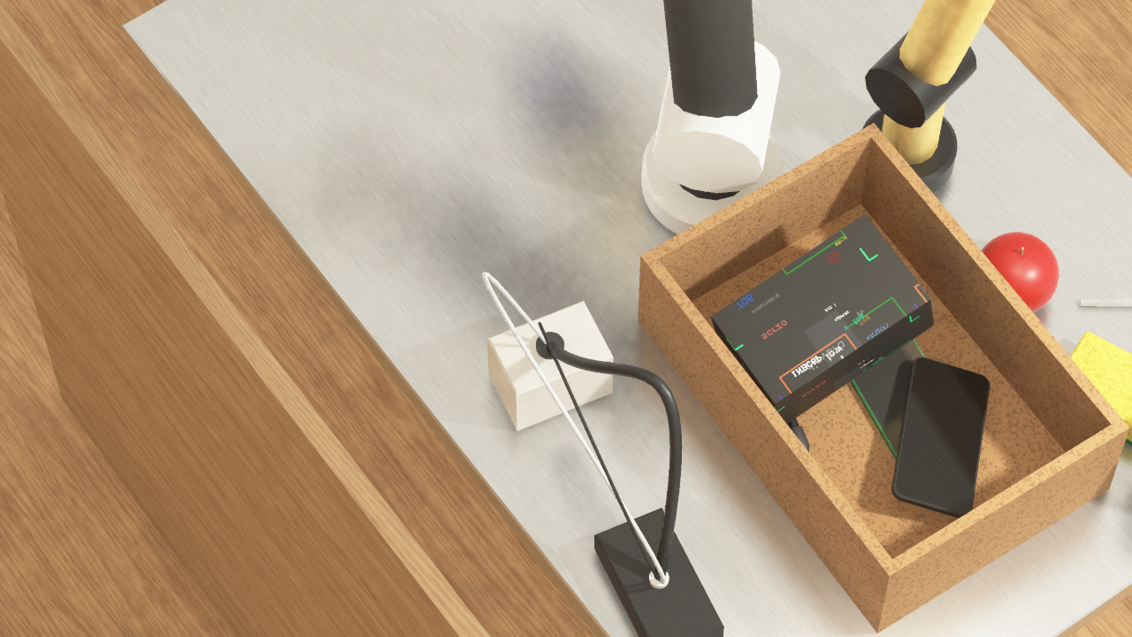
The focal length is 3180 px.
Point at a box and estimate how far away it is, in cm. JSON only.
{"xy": [825, 318], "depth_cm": 285.4}
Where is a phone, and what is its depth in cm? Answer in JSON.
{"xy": [941, 437], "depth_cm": 288.4}
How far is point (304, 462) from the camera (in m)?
2.699
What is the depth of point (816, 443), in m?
2.908
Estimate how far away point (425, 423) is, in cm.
362.6
